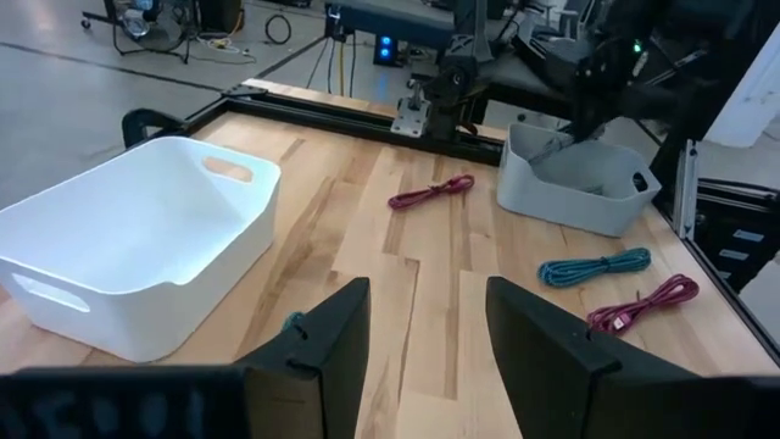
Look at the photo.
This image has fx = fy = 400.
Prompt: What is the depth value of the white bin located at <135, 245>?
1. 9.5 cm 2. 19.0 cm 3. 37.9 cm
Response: 3

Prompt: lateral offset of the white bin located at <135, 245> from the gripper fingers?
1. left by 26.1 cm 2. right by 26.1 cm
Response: 1

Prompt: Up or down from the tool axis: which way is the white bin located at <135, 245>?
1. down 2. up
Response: 1

